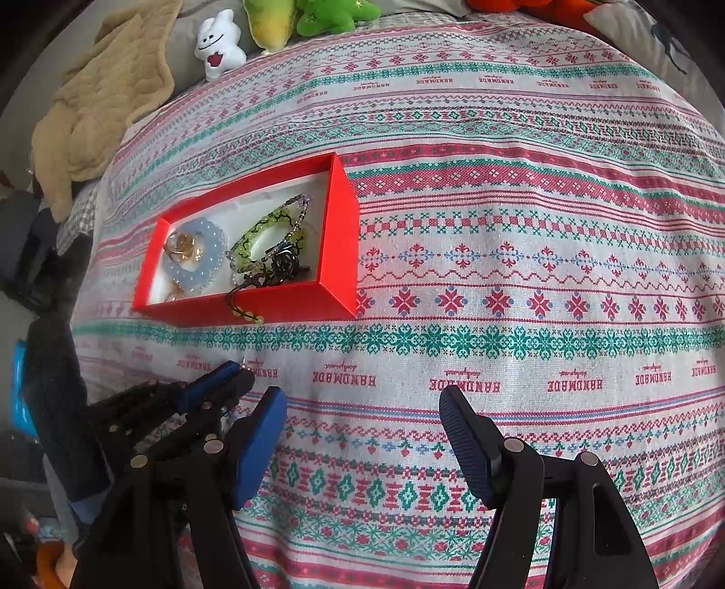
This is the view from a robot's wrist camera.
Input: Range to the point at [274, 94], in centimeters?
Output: Approx. 27.3 cm
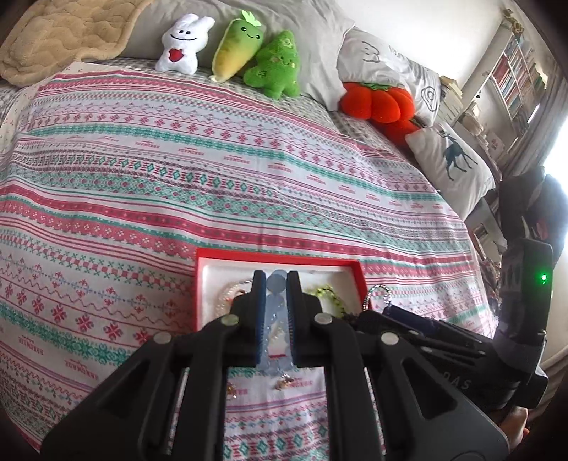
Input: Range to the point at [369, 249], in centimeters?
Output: Approx. 33.2 cm
